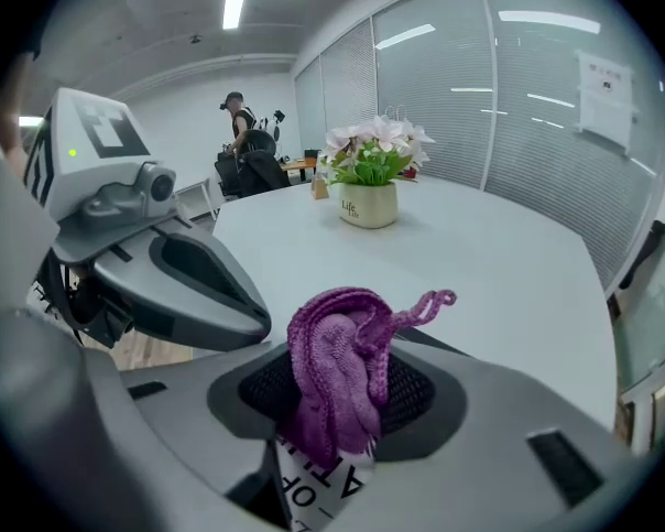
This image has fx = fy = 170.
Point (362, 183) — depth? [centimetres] 27.7
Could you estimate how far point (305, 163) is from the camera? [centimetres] 160.0
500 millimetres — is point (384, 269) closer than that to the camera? Yes.
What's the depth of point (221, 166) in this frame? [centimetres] 242.6
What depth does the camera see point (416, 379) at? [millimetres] 62
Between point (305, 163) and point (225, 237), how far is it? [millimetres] 1639
